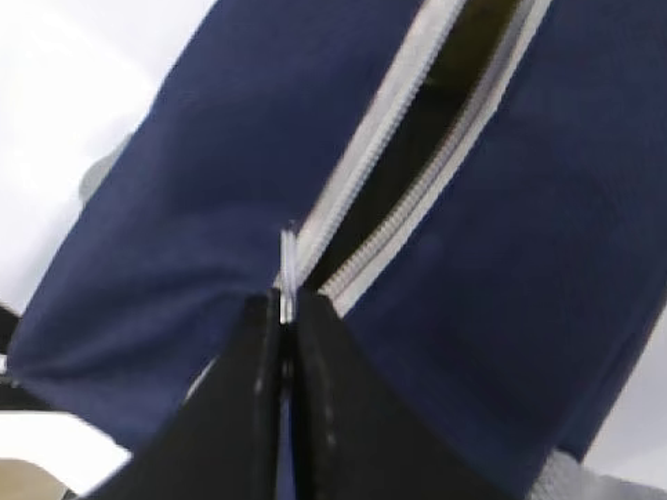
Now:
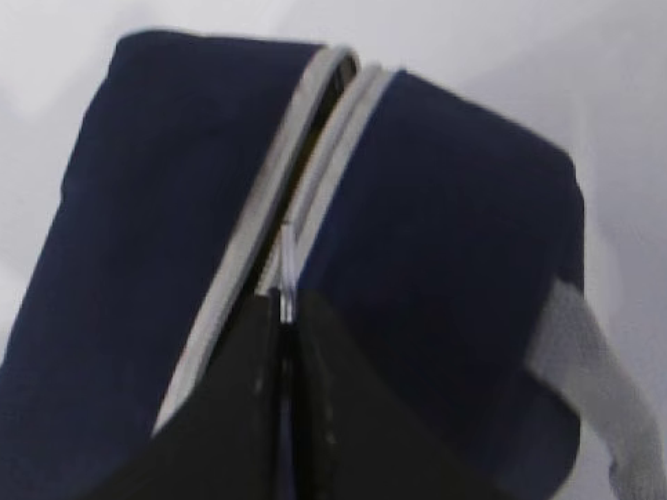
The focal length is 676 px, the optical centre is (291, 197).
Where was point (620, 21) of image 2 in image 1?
out of view
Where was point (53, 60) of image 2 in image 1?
out of view
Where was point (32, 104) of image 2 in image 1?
out of view
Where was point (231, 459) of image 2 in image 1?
on the gripper
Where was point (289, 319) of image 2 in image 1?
on the gripper
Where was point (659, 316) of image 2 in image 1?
out of view
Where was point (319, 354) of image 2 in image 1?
on the gripper
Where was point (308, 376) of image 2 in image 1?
on the gripper
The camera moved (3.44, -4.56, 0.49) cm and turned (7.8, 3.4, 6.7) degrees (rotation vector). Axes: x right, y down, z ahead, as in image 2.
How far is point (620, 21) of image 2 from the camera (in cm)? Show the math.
Match in image 1: out of view, so can't triangulate
Depth ≈ 37.2 cm
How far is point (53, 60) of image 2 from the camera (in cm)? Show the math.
Match in image 1: out of view, so can't triangulate
Depth ≈ 45.1 cm
